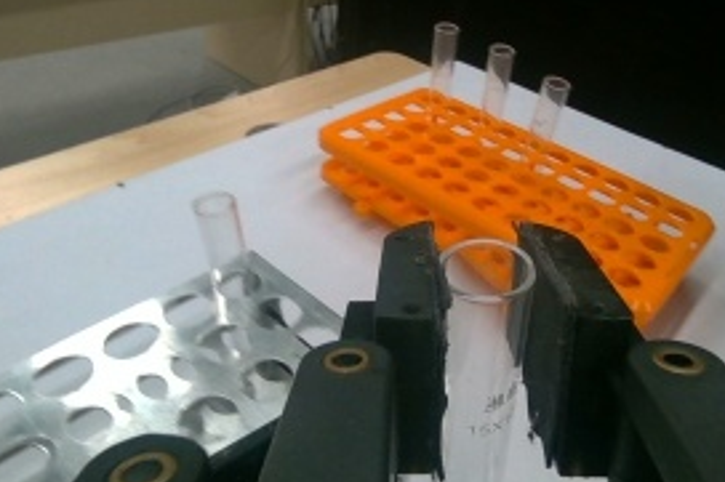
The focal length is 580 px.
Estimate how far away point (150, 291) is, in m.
0.326
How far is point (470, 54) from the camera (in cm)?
137.0
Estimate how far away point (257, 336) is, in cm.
21.4
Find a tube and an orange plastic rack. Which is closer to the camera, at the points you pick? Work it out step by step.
Tube: at (486, 315), depth ~ 8.8 cm
Orange plastic rack: at (433, 163), depth ~ 37.5 cm
Compare the depths: 8.8 < 37.5
Closer: tube
